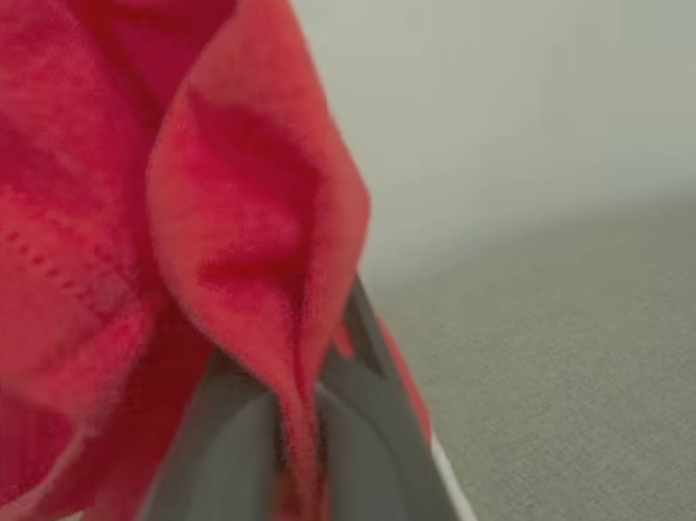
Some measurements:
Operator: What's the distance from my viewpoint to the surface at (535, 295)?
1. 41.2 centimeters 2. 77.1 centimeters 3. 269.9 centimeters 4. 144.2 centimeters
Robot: 1
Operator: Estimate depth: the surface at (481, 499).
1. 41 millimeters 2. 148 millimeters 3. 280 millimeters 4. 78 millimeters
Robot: 3
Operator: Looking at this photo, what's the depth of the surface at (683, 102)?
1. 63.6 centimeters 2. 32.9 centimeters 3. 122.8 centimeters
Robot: 1
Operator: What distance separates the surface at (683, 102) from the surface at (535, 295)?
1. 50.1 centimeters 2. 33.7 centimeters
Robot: 2
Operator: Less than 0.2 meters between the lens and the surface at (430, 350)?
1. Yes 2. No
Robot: 2
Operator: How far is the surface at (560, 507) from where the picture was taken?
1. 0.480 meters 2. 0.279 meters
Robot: 2
